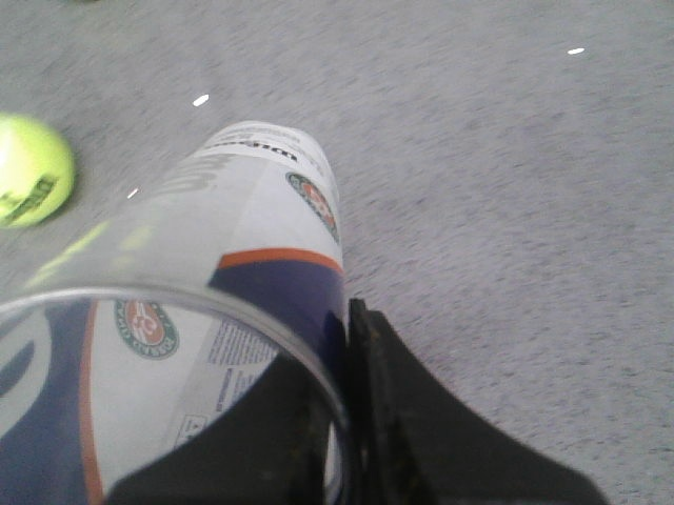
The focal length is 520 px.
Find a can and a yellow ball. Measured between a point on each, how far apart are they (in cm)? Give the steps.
Can: pixel (143, 331), depth ≈ 14.8 cm
Yellow ball: pixel (36, 157), depth ≈ 29.6 cm
Offset in the image plane ≈ 13.6 cm
Depth offset = 29.6 - 14.8 = 14.8 cm
Total distance = √(offset in the image plane² + depth offset²) = √(13.6² + 14.8²) = 20.1 cm
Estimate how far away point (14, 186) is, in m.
0.291
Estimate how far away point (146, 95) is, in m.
0.375
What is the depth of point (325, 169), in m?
0.209
